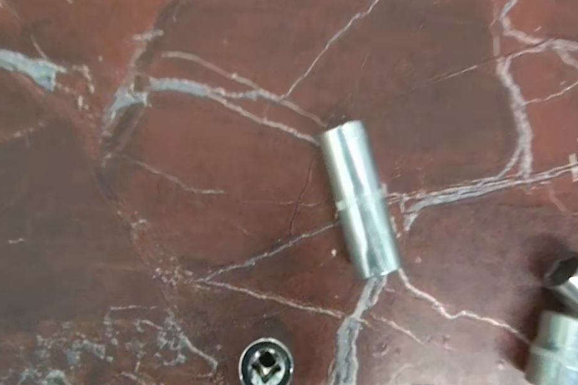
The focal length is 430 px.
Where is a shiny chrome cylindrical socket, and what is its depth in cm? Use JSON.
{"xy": [359, 196], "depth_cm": 13.9}
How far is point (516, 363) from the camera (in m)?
0.151
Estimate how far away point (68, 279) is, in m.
0.149
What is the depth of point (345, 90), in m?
0.156
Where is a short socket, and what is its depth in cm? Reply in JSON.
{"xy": [558, 365], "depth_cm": 13.7}
